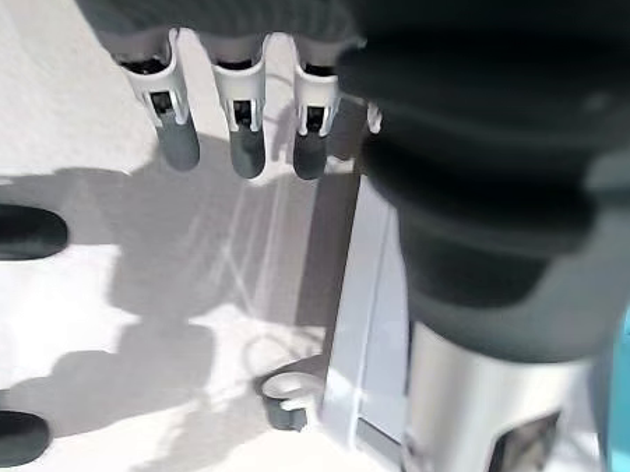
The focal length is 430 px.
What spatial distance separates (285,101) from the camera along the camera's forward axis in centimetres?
79.6

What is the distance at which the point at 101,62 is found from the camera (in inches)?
25.76

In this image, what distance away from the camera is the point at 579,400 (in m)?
0.355

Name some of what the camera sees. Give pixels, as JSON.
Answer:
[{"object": "caster", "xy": [284, 401]}]

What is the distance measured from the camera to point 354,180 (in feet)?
2.738
